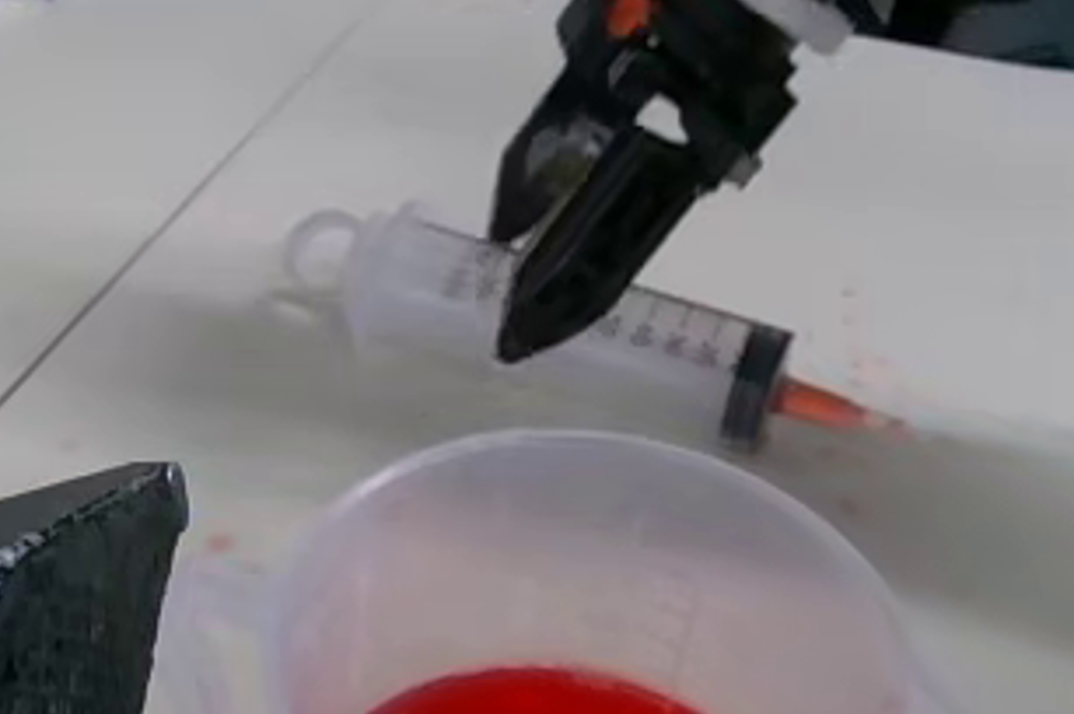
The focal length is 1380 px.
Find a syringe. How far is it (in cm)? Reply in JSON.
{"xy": [418, 285], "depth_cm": 37.7}
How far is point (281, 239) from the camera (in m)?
0.44
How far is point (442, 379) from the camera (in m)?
0.39
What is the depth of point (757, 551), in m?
0.22
